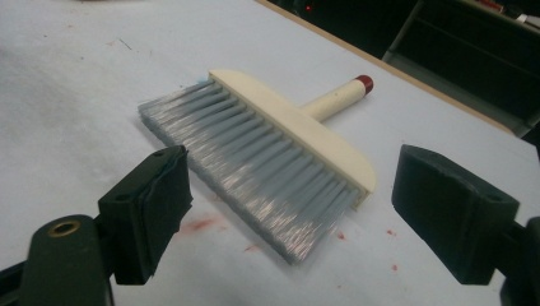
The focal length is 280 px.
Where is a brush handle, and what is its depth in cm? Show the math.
Position in the image: (329, 105)
Opposite edges: (334, 90), (344, 108)
Size in pixels = √((344 - 334)² + (108 - 90)²) = 21 px
Actual size ≈ 2.0 cm
Distance = focal length × actual size / size in pixels = 280 × 2.0 / 21 = 26.7 cm
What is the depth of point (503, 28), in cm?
85.8
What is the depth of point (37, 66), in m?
0.211
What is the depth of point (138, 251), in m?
0.066
